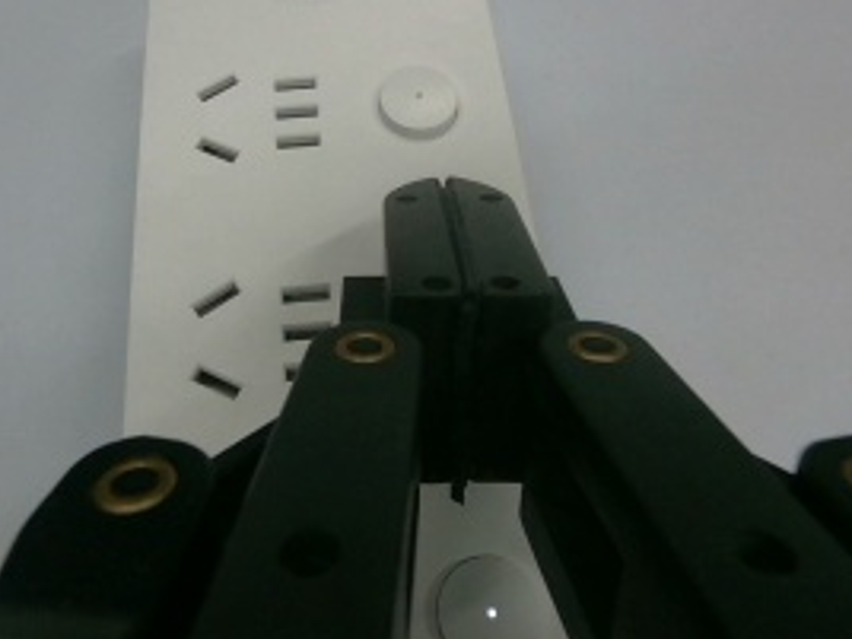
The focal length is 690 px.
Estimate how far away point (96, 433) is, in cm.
13.3
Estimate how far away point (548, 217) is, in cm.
15.4
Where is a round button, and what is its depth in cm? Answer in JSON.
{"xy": [421, 100], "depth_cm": 12.9}
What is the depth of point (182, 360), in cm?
11.1
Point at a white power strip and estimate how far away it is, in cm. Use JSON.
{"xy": [325, 93], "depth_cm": 13.2}
